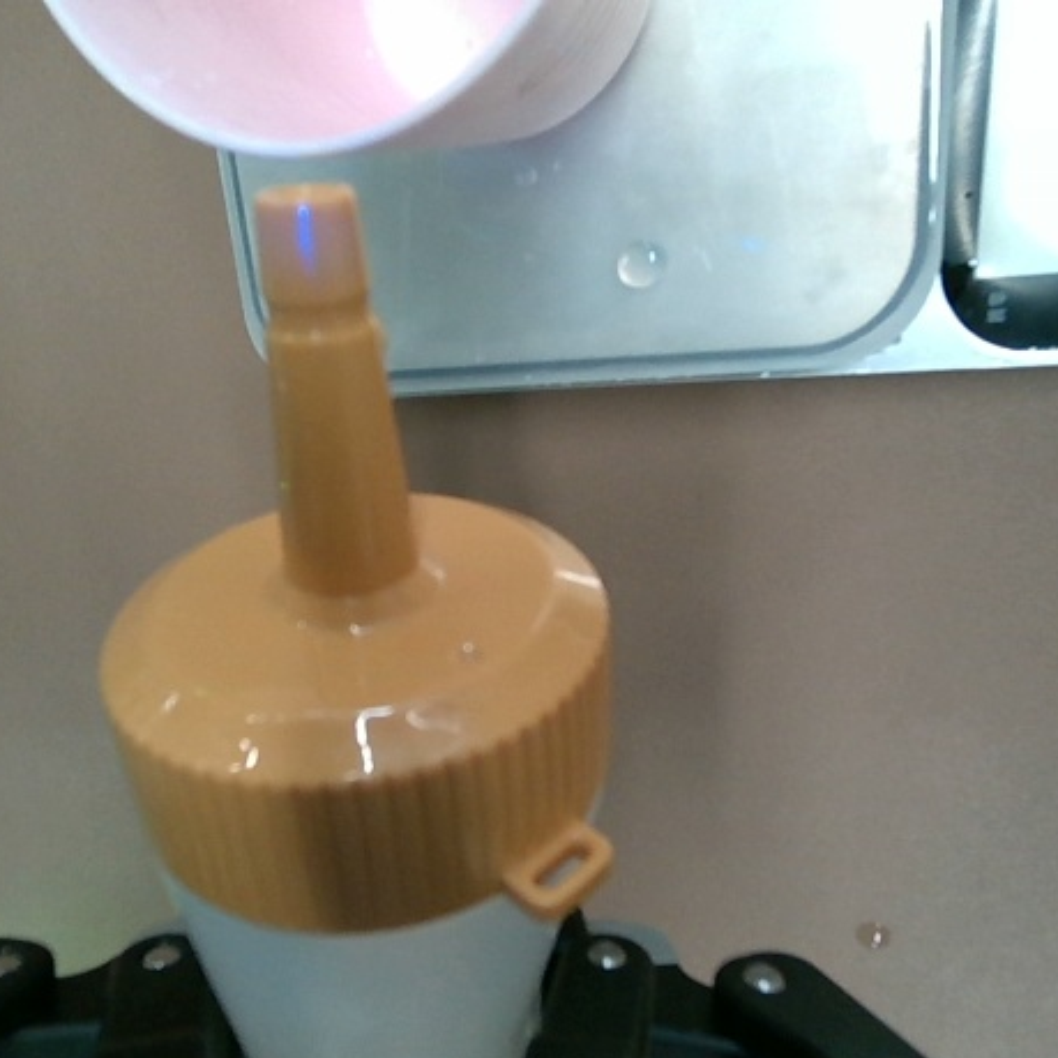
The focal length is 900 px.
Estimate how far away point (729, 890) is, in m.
0.261
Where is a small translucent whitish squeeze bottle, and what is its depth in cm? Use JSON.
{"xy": [358, 690], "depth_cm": 7.3}
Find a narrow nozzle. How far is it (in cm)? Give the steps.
Position in the image: (342, 473)
Endpoints: (316, 186), (353, 596)
Apparent span = sqrt((353 - 316)**2 + (596 - 186)**2) = 412 px
True span ~ 3.5 cm
Depth = focal length * true span / apparent span = 900 * 3.5 / 412 = 7.6 cm
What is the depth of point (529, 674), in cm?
7.5
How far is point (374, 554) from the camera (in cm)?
8.1
